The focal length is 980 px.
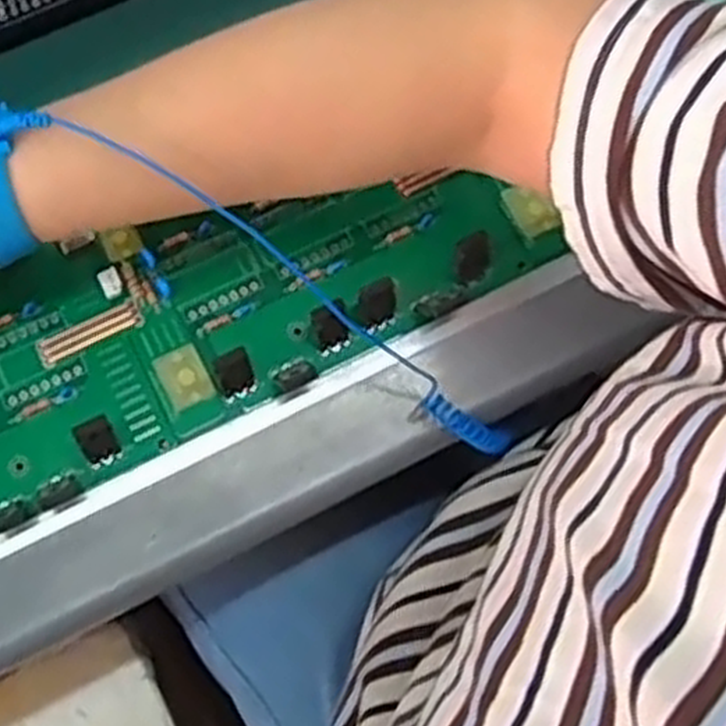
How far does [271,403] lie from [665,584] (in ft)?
0.64

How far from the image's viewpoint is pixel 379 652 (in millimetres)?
404

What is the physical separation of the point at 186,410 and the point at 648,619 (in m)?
0.21

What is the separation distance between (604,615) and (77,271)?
0.26 metres

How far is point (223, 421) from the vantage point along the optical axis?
0.42 meters

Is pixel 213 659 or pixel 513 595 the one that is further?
pixel 213 659

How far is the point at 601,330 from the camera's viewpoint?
17.30 inches

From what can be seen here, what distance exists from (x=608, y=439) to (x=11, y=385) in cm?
24.3

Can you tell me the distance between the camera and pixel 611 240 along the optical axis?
33.6 centimetres

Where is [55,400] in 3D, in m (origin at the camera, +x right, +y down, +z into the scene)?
(-0.133, 0.016, 0.412)

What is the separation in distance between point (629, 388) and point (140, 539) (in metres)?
0.20

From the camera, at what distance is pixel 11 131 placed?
0.32 m

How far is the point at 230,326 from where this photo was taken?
0.43 metres

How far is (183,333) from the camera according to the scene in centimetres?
42.7

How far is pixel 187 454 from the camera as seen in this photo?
40.8cm

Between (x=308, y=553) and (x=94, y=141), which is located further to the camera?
(x=308, y=553)

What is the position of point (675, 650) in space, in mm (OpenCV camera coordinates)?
(72, 67, 261)

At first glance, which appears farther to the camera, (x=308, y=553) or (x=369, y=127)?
(x=308, y=553)

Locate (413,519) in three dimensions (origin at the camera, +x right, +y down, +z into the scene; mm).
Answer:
(25, 85, 576)

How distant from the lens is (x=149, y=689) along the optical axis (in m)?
0.60
